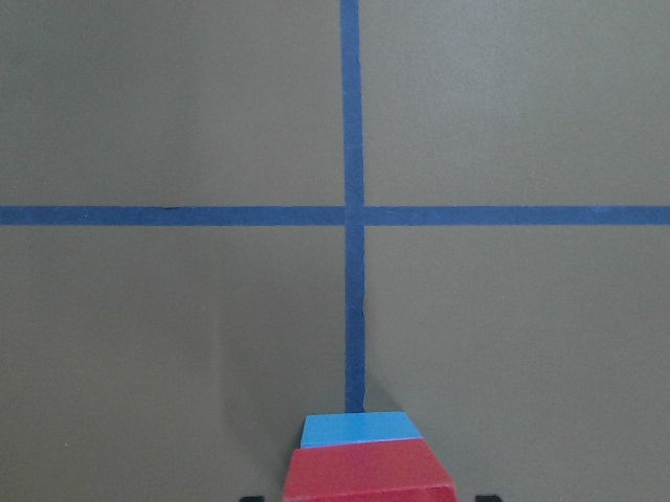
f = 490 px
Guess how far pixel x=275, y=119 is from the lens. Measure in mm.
approx. 252 millimeters

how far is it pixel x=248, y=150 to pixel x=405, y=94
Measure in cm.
approx. 8.7 centimeters

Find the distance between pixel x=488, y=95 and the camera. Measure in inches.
approx. 10.0 inches

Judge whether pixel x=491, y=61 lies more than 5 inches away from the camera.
yes

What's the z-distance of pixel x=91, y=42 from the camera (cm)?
approx. 25.6 centimeters

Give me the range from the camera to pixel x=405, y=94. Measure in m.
approx. 0.254 meters

